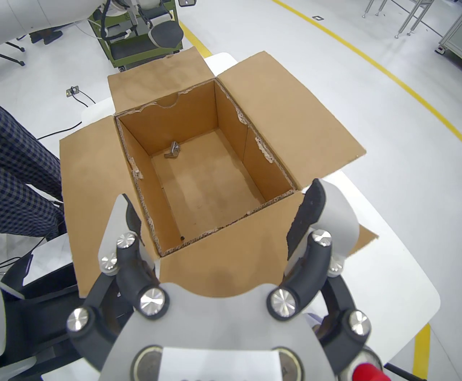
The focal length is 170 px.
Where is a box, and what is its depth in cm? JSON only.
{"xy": [217, 209], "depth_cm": 41.7}
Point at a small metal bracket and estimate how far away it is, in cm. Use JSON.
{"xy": [174, 151], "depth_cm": 46.3}
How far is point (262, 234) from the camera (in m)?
0.236
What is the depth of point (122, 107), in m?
0.351
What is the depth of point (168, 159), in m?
0.473
